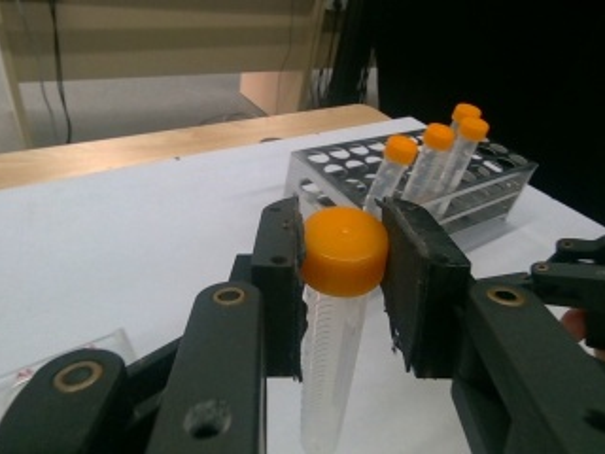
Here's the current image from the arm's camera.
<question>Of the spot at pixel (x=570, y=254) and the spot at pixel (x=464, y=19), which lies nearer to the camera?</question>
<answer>In the comparison between the spot at pixel (x=570, y=254) and the spot at pixel (x=464, y=19), the closer to the camera is the spot at pixel (x=570, y=254).</answer>
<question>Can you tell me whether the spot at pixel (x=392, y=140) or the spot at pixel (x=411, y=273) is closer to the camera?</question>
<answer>Comparing the spot at pixel (x=392, y=140) and the spot at pixel (x=411, y=273), the smaller distance from the camera belongs to the spot at pixel (x=411, y=273).</answer>
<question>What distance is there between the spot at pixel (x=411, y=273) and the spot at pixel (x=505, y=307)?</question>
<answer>The distance separating the spot at pixel (x=411, y=273) and the spot at pixel (x=505, y=307) is roughly 1.8 cm.</answer>
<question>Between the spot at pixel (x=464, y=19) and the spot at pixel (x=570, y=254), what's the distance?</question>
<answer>The straight-line distance between the spot at pixel (x=464, y=19) and the spot at pixel (x=570, y=254) is 117.2 cm.</answer>
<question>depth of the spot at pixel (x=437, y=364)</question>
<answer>From the viewpoint of this photo, the spot at pixel (x=437, y=364) is 8.1 cm away.</answer>
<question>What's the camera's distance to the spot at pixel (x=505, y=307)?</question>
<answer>The spot at pixel (x=505, y=307) sits 6.9 cm from the camera.</answer>
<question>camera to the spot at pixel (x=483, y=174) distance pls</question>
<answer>By my estimate, the spot at pixel (x=483, y=174) is 38.3 cm from the camera.</answer>
